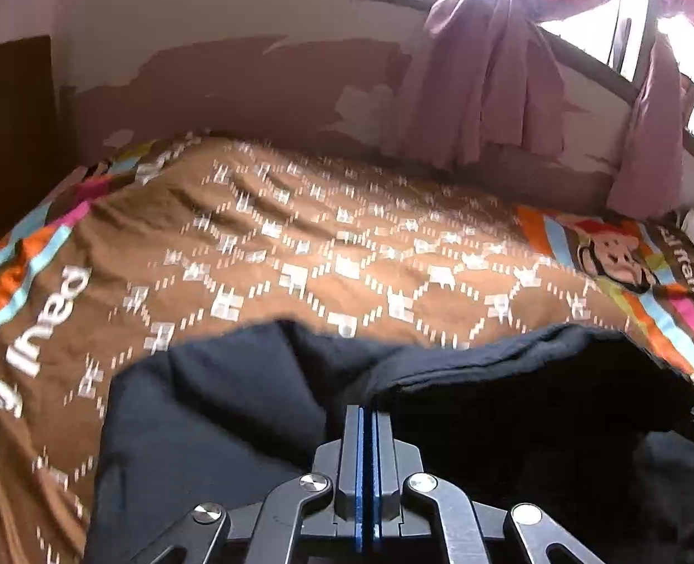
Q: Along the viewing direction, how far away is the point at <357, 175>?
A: About 69.5 cm.
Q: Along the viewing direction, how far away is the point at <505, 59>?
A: About 61.8 cm.
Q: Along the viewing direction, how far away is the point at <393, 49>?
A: About 69.0 cm.
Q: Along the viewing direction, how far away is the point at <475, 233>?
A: About 54.4 cm.
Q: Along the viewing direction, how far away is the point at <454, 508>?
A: About 6.1 cm.
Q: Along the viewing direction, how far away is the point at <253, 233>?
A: About 44.9 cm.
